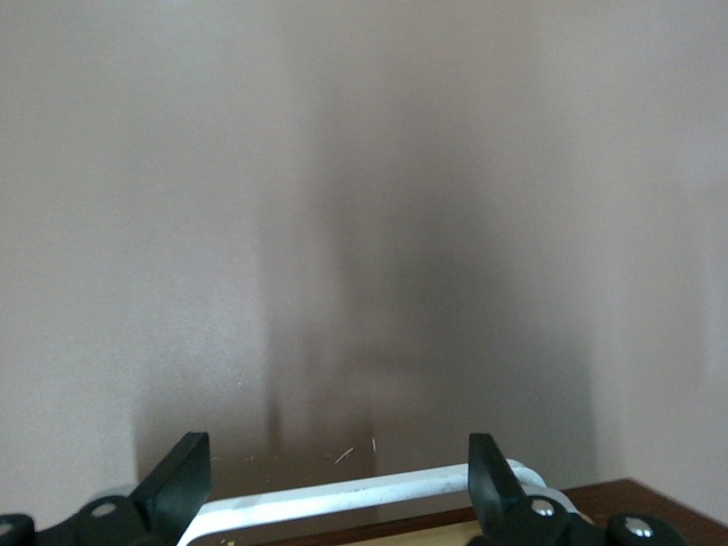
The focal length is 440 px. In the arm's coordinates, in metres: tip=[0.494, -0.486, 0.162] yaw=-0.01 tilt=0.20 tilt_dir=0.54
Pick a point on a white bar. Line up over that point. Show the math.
White bar: pixel (229, 514)
Where the gripper would land: (315, 364)
Error right in the picture: about -0.047 m
Error up in the picture: about -0.043 m
Picture right, in the arm's axes = (cos(yaw), sin(yaw)) = (cos(-0.01), sin(-0.01)) = (1.000, -0.010)
Picture up, in the arm's axes = (-sin(yaw), cos(yaw)) = (0.010, 1.000)
Move = error right * picture right + error up * picture up = -0.047 * (1.000, -0.010) + (-0.043) * (0.010, 1.000) = (-0.047, -0.043) m
Target = tip + move = (0.494, -0.486) + (-0.047, -0.043) = (0.447, -0.529) m
Length of the move = sqrt((-0.047)^2 + (-0.043)^2) = 0.064 m
Lined up before the move (within 0.02 m)? 0.064 >= 0.02, so no
